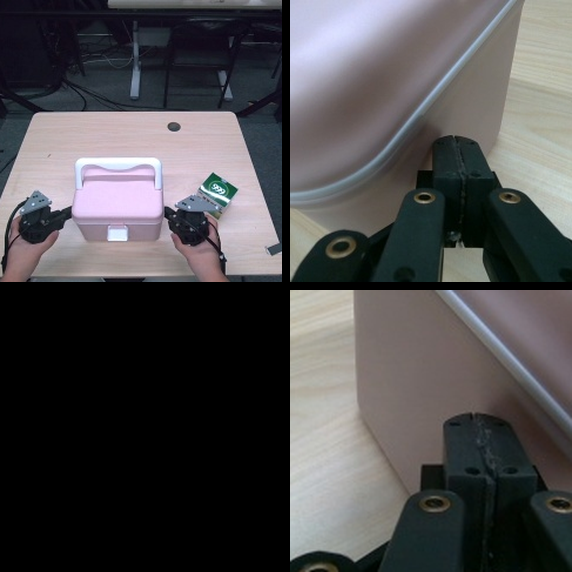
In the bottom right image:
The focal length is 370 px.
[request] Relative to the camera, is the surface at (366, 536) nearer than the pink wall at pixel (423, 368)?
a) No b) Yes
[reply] a) No
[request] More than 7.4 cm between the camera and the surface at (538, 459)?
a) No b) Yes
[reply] b) Yes
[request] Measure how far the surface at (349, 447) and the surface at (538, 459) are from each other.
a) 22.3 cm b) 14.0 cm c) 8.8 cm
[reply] b) 14.0 cm
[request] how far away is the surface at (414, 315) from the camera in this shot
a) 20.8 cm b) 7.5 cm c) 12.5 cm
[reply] c) 12.5 cm
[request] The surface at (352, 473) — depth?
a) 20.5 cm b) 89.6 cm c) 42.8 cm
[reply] a) 20.5 cm
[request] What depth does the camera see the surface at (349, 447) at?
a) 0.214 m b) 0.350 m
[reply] a) 0.214 m
